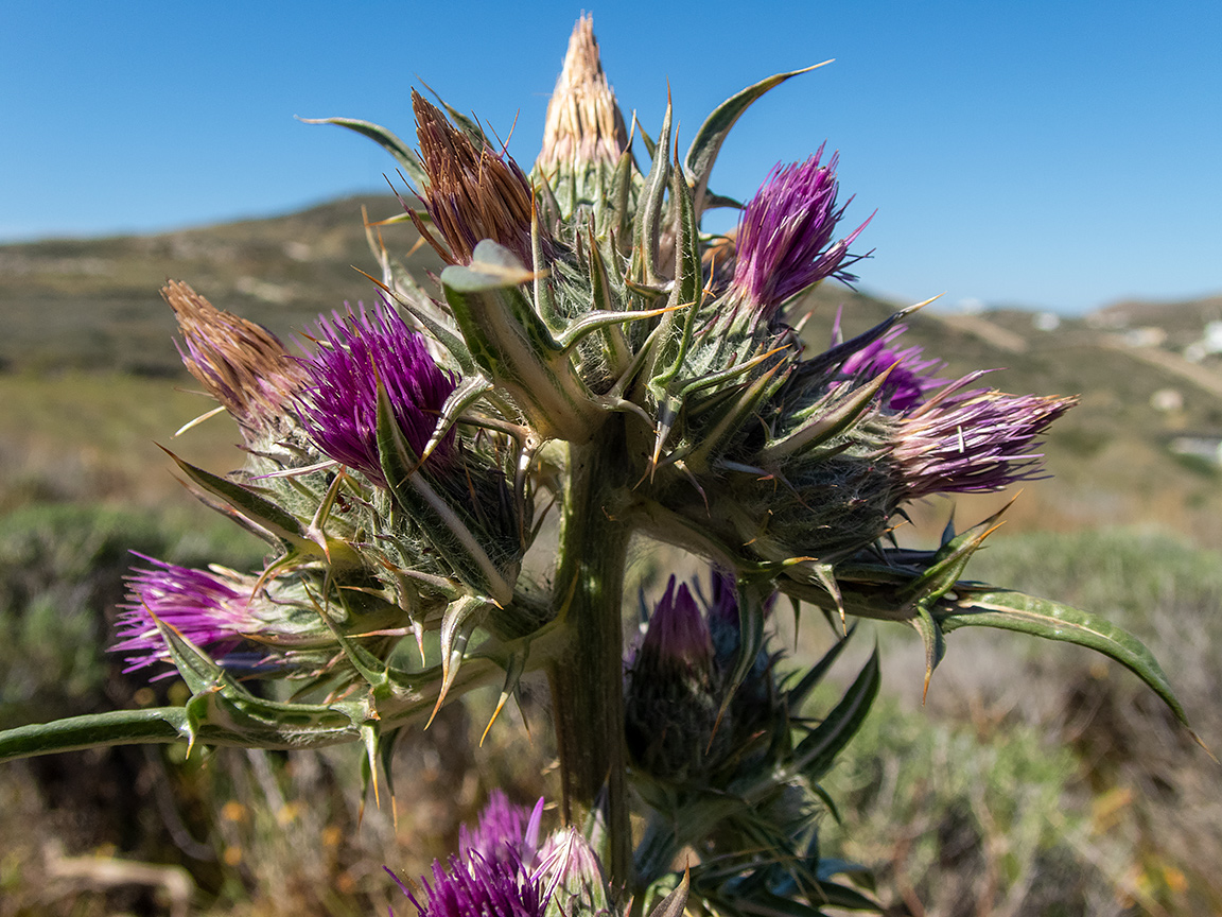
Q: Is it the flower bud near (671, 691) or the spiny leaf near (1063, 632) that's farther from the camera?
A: flower bud
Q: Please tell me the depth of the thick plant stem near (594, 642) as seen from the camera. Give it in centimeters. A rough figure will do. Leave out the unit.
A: 12
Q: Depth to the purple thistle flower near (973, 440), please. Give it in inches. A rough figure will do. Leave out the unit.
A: 5
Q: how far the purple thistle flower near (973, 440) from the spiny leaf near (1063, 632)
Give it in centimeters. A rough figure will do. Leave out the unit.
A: 3
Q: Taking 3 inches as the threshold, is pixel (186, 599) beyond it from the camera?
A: yes
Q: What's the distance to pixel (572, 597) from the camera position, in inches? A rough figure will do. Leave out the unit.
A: 5
